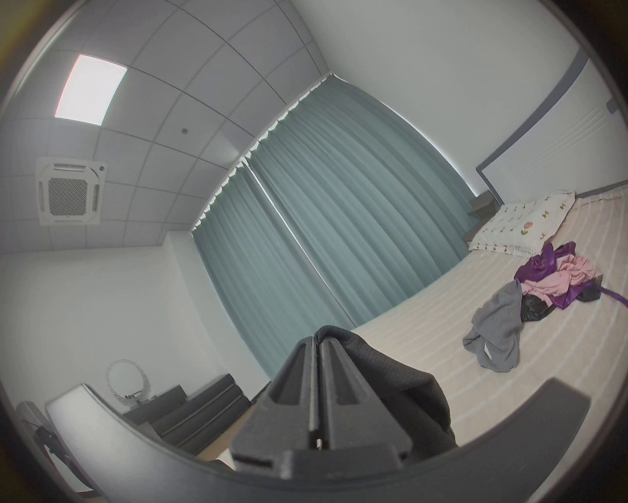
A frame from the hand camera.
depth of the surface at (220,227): 233 centimetres
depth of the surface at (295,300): 191 centimetres
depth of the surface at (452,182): 124 centimetres
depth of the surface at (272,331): 207 centimetres
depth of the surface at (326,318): 178 centimetres
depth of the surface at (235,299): 228 centimetres
